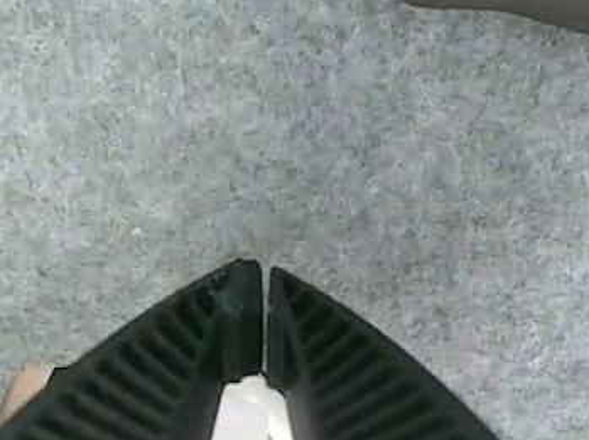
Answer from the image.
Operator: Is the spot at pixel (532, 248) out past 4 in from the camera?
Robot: yep
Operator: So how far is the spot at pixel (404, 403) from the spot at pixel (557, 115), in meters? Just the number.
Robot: 0.135
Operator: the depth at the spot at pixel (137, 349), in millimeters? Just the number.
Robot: 109
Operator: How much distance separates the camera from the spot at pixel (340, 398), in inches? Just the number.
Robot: 4.1
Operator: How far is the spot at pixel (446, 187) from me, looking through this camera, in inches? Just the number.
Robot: 8.7
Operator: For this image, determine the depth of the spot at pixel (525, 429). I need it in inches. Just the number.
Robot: 10.0
